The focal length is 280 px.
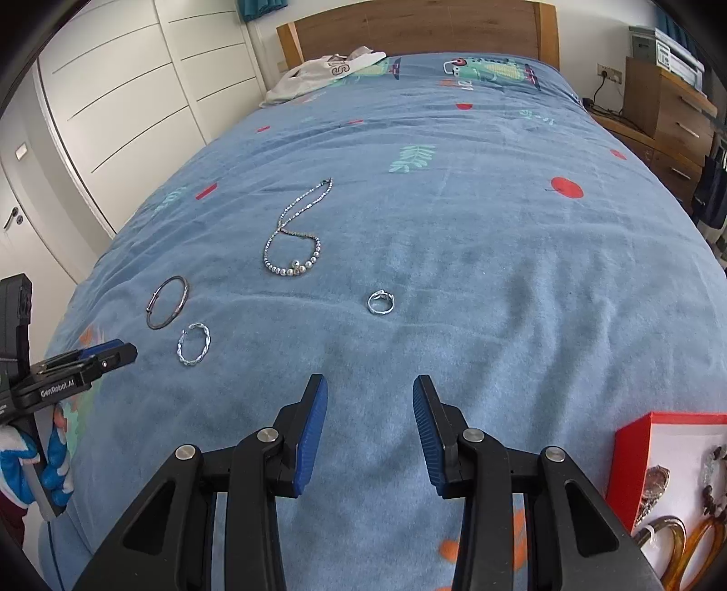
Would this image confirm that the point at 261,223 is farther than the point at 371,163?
No

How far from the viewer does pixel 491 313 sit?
0.568 feet

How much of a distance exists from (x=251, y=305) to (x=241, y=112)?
1771 millimetres

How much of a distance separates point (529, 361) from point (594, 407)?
2.12 inches

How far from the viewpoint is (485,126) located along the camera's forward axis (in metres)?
0.387

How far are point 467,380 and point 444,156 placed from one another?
0.300 metres

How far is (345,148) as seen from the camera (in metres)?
0.380

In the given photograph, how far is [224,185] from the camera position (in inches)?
15.47

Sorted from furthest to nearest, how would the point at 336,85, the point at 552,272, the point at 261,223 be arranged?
the point at 336,85
the point at 261,223
the point at 552,272

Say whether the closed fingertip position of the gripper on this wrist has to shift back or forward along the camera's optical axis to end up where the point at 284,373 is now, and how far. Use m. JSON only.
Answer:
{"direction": "forward", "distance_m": 0.042}

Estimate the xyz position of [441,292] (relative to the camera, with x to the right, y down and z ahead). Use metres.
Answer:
(0.050, -0.012, 0.191)

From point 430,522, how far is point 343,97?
986 mm

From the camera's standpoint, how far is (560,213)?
22.1 centimetres

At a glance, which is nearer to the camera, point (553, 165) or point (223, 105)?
point (553, 165)

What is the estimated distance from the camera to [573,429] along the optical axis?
0.116 m

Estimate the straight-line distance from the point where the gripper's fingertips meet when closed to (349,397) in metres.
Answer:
0.032

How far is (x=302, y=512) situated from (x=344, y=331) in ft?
0.379

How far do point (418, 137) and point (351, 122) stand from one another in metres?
0.183

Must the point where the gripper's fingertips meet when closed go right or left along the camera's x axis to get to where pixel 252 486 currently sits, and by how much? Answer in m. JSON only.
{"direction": "left", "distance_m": 0.030}

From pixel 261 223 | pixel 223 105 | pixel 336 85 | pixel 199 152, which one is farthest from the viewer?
pixel 223 105

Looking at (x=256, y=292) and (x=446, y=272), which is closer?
(x=446, y=272)

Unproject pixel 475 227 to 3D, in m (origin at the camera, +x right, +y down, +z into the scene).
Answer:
(0.091, -0.071, 0.226)

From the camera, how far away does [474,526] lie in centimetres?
4.4

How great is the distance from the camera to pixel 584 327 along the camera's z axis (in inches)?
5.91

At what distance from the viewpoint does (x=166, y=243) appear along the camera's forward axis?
1.061 ft

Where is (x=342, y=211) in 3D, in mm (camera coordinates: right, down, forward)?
(-28, -99, 269)

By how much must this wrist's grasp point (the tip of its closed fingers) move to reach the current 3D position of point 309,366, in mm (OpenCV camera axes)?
(-39, -1, 42)
